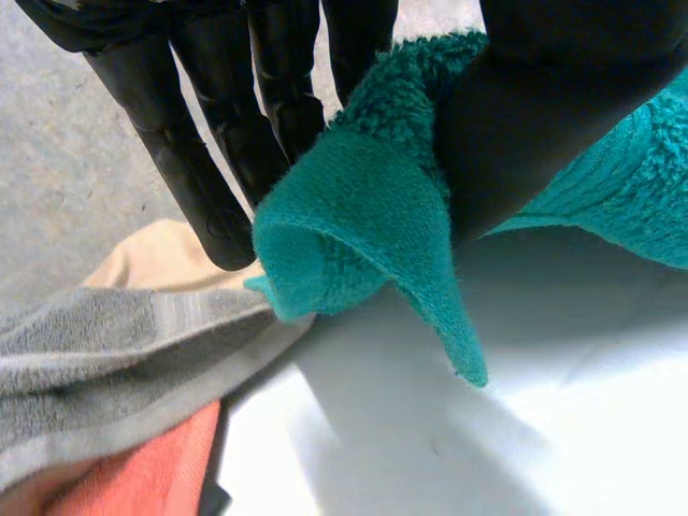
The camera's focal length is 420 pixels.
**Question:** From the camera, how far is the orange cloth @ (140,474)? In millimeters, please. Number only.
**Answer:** 217

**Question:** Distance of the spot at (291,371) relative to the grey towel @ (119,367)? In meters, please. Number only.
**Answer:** 0.10

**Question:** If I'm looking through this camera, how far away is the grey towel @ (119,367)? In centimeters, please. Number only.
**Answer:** 23

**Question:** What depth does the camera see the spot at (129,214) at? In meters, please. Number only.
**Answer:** 0.58

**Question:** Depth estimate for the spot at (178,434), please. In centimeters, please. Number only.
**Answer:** 23

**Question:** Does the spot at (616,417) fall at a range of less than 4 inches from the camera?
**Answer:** no

